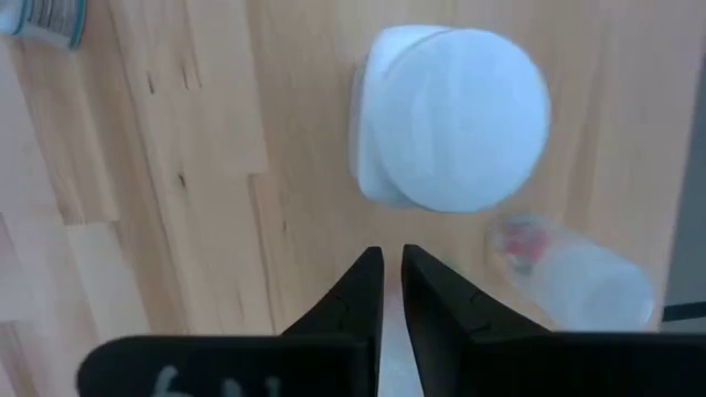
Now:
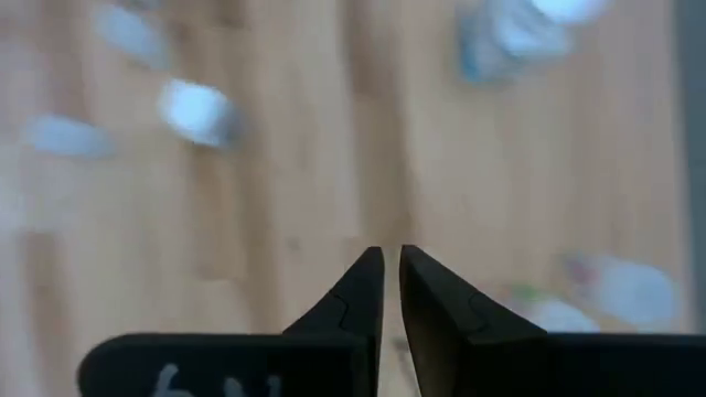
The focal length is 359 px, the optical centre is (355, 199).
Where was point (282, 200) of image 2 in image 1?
[162, 123]
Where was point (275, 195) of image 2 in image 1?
[150, 116]
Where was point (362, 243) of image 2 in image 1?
[271, 181]
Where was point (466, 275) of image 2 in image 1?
[401, 221]
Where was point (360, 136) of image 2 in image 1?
[263, 35]
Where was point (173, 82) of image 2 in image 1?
out of view
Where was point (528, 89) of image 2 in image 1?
out of view
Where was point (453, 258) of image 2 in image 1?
[387, 201]
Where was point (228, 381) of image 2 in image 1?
on the gripper
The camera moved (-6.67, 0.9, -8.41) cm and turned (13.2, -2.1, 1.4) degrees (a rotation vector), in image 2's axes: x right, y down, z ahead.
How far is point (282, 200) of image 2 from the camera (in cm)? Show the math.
Match in image 1: (162, 123)
Lens distortion: small
With the camera's turn undone = (162, 123) rotated by (-13.2, 2.1, -1.4) degrees = (182, 212)
Disparity in x = 182 - 282 = -100 px
Pixels from centre = 182 - 355 = -173 px
Depth = (focal length · move right - pixels from centre · move ahead) / disparity = (359 · (-6.67) - (-173) · (-8.41)) / (-100) = (-2394.53 - 1454.93) / (-100) = -3849.46 / (-100) = 38.5 cm
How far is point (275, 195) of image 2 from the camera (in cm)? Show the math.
Match in image 1: (150, 116)
Lens distortion: small
With the camera's turn undone = (150, 116) rotated by (-13.2, 2.1, -1.4) degrees = (171, 206)
Disparity in x = 171 - 275 = -104 px
Pixels from centre = 171 - 355 = -184 px
Depth = (focal length · move right - pixels from centre · move ahead) / disparity = (359 · (-6.67) - (-184) · (-8.41)) / (-104) = (-2394.53 - 1547.44) / (-104) = -3941.97 / (-104) = 37.9 cm
